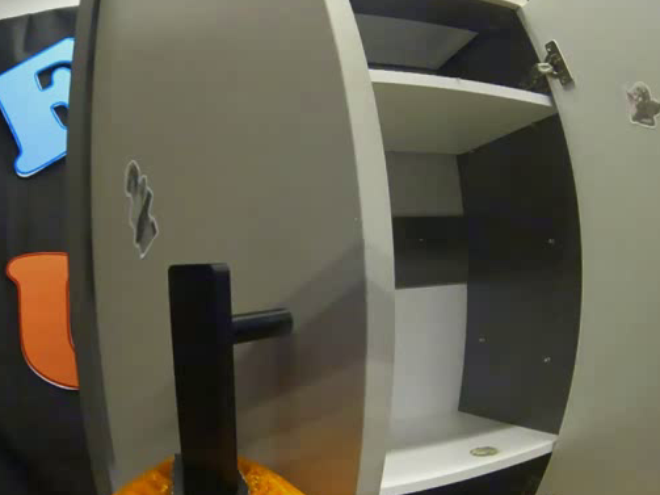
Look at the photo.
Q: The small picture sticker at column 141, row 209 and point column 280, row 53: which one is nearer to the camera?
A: Point column 280, row 53
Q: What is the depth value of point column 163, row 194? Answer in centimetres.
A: 18.4 centimetres
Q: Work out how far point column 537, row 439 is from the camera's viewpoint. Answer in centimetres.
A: 36.7 centimetres
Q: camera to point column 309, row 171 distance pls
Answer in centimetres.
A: 13.2 centimetres
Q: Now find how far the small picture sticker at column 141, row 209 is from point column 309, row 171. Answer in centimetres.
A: 11.0 centimetres
